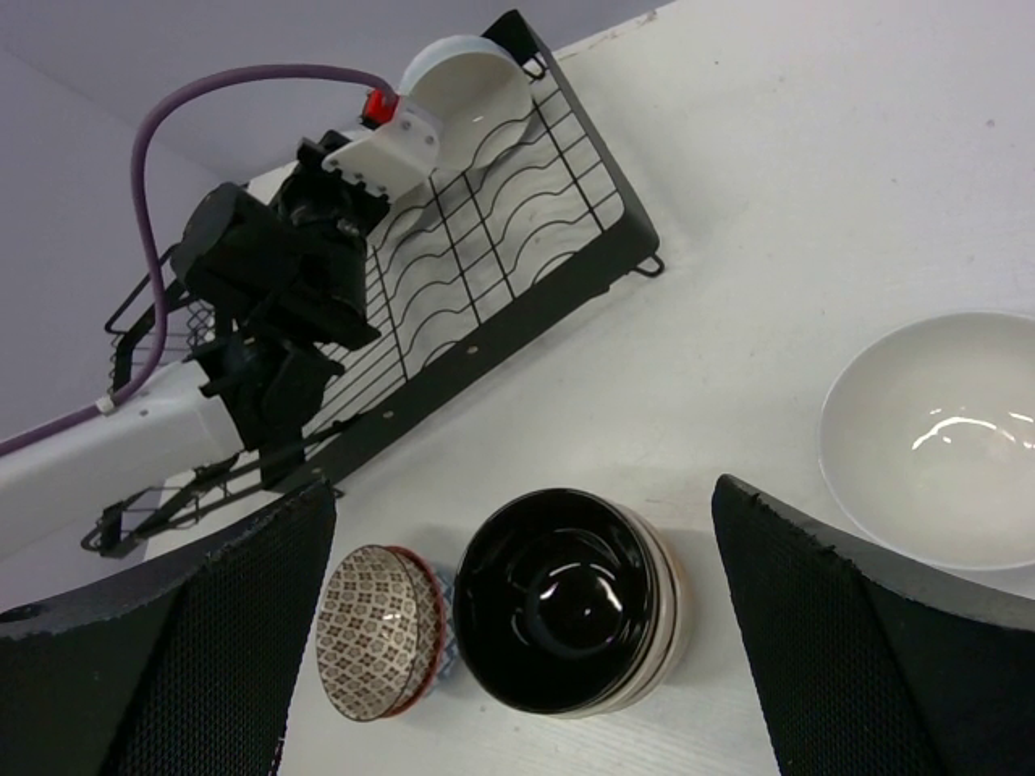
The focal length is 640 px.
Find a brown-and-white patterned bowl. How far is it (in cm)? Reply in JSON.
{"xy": [367, 621], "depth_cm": 48.9}
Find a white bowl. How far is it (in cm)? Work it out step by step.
Position in the image: (464, 80)
Edges: (440, 41), (499, 154)
Size in pixels = √((499 − 440)² + (154 − 41)²) = 127 px
Physical size ≈ 11.0 cm
Depth = focal length × physical size ÷ size in pixels = 640 × 11.0 ÷ 127 = 55.4 cm
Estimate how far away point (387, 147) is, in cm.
42.3
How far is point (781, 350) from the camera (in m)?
0.397
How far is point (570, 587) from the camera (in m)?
0.369
